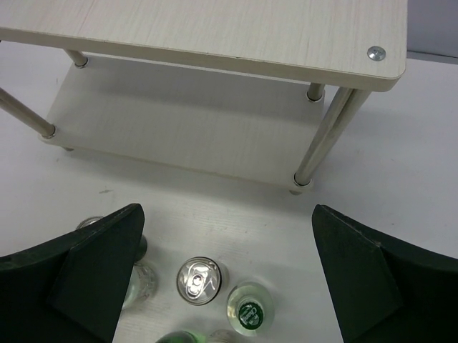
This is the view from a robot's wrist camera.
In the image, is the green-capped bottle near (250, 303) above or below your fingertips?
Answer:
In the image, the green-capped bottle near (250, 303) is below the fingertips.
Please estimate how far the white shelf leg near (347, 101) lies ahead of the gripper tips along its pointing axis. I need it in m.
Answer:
0.114 m.
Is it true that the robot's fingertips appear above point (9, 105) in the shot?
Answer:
No.
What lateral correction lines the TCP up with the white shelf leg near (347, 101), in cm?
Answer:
Just about 9.9 cm to the right.
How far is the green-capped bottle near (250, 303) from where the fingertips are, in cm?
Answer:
The gap is 20.5 cm.
